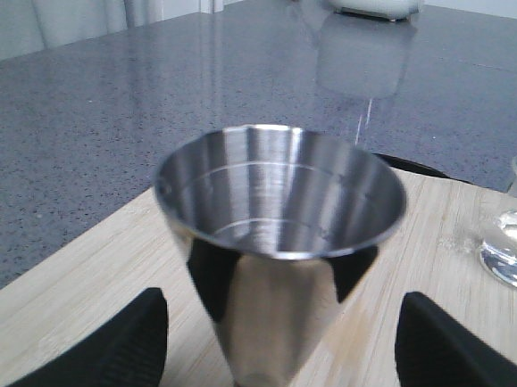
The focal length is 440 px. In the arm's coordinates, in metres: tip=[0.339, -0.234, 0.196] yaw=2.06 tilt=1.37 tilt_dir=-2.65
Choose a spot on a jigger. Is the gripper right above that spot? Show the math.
Jigger: pixel (276, 205)
Spot straight below the gripper: (284, 321)
Error right in the picture ≈ -0.003 m
Error up in the picture ≈ 0.006 m
Picture right, in the arm's axes = (cos(yaw), sin(yaw)) = (cos(2.06), sin(2.06)) = (-0.470, 0.883)
Picture up, in the arm's axes = (-sin(yaw), cos(yaw)) = (-0.883, -0.470)
Move = error right × picture right + error up × picture up = -0.003 × (-0.470, 0.883) + 0.006 × (-0.883, -0.470) = (-0.004, -0.005) m
Goal = tip + move = (0.339, -0.234) + (-0.004, -0.005) = (0.335, -0.239) m
Distance to move = √((-0.004)² + (-0.005)²) = 0.006 m
Lined up (within 0.02 m)? 0.006 < 0.02, so yes
